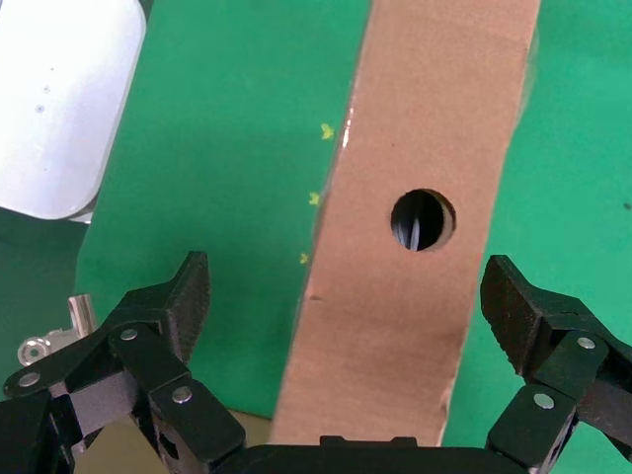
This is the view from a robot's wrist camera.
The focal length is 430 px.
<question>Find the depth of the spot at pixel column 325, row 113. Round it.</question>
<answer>15 in</answer>
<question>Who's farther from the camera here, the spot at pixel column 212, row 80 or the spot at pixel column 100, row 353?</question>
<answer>the spot at pixel column 212, row 80</answer>
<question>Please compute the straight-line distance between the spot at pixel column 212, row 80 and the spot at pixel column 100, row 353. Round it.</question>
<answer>13 in</answer>
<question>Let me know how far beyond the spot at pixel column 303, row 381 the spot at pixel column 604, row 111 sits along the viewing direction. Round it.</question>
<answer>9 in</answer>
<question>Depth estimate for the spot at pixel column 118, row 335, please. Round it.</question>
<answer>4 in</answer>
